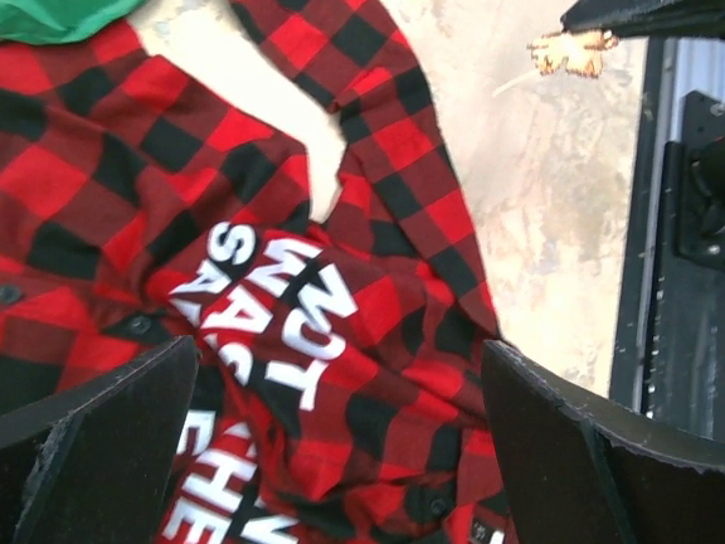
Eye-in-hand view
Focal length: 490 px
distance camera the surface at x=490, y=534
Use a full sentence.
Measured from the camera, the surface at x=490, y=534 is 14 inches away.
How far is the shirt seen at x=78, y=176 from where the picture was taken? Use a full sentence.
The shirt seen at x=78, y=176 appears at a camera distance of 13 inches.
Which is nearer to the camera, would you say: the brooch seen at x=572, y=51 or the surface at x=682, y=378? Use a full sentence.
Of the brooch seen at x=572, y=51 and the surface at x=682, y=378, the camera is closer to the brooch seen at x=572, y=51.
Is the surface at x=317, y=270 more in the foreground than the surface at x=102, y=402? (Y/N)
N
I need to know if the surface at x=198, y=14 is closer than 20 inches to the camera. (Y/N)
Y
